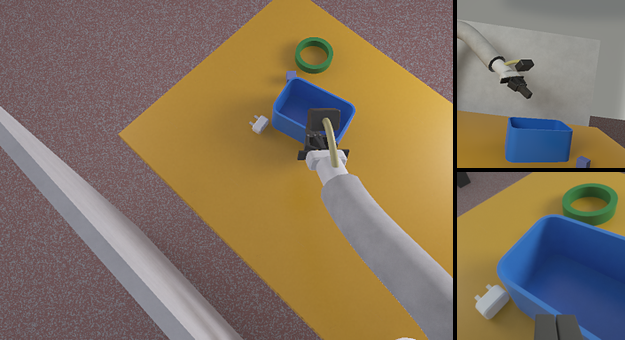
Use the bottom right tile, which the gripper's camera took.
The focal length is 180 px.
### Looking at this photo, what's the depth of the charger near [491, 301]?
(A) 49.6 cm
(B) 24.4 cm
B

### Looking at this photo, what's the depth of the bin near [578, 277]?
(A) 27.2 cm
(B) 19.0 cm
A

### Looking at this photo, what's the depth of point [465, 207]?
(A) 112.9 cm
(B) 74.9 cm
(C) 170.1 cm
C

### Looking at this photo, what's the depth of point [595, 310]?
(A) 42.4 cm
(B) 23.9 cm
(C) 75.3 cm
B

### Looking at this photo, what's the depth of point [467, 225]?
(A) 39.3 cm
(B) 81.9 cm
A

